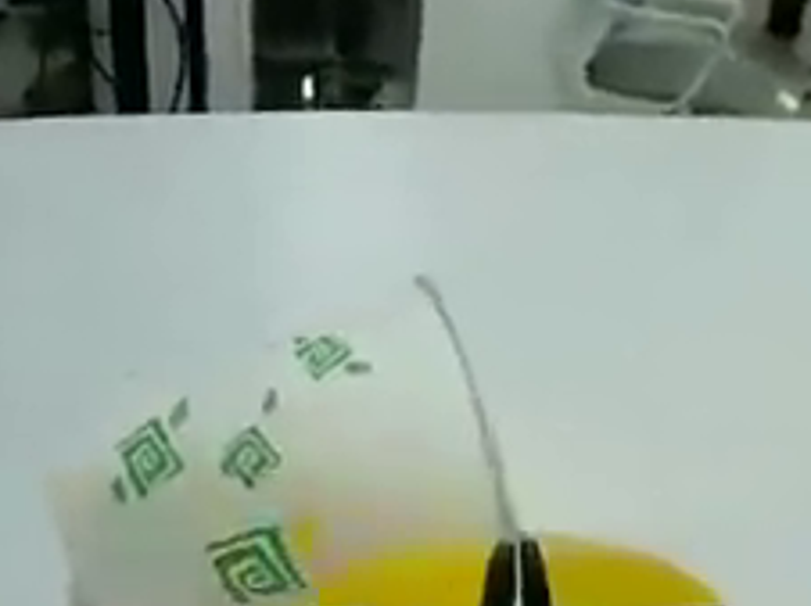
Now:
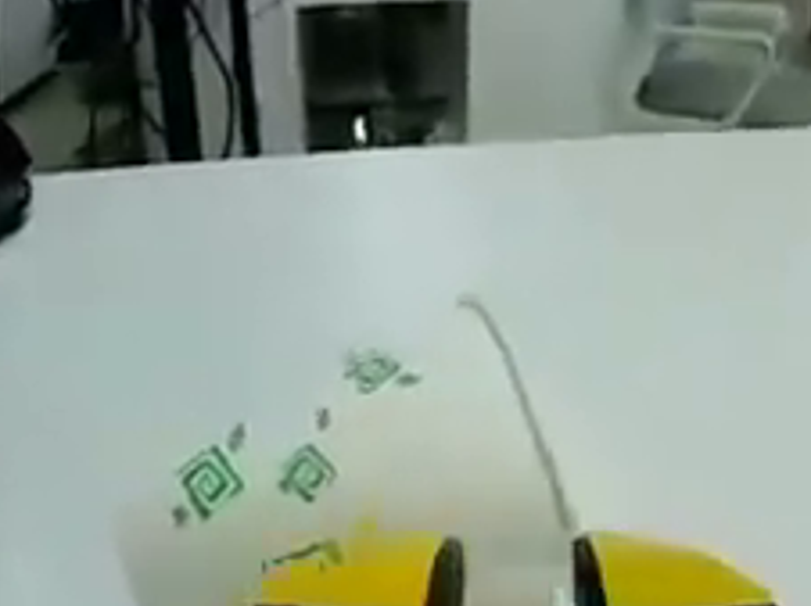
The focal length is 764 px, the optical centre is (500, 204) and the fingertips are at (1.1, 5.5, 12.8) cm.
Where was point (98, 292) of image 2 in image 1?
[39, 245]
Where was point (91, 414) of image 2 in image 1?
[27, 372]
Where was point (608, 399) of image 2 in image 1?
[546, 388]
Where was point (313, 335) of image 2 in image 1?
[253, 304]
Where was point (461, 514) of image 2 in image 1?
[406, 508]
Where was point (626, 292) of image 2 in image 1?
[564, 277]
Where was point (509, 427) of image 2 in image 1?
[458, 421]
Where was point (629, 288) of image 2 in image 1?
[568, 274]
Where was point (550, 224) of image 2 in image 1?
[491, 202]
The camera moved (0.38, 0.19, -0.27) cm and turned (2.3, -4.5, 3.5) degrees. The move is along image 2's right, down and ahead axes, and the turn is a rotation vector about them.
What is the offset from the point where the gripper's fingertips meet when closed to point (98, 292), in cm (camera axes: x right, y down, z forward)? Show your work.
Same point in image 1: (39, 245)
Lens distortion: too large to triangulate
Estimated depth ≈ 28.8 cm
Right of the camera ≈ -16.9 cm
Down from the camera ≈ 3.7 cm
Offset = (right, down, depth) − fingertips = (-16.9, 3.7, 28.8) − (1.1, 5.5, 12.8) = (-18.0, -1.8, 16.0) cm
Between the fingers? no
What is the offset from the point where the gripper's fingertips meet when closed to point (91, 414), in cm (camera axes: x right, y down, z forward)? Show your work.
Same point in image 1: (27, 372)
Lens distortion: too large to triangulate
Estimated depth ≈ 21.7 cm
Right of the camera ≈ -13.4 cm
Down from the camera ≈ 6.9 cm
Offset = (right, down, depth) − fingertips = (-13.4, 6.9, 21.7) − (1.1, 5.5, 12.8) = (-14.5, 1.4, 8.9) cm
Between the fingers? no
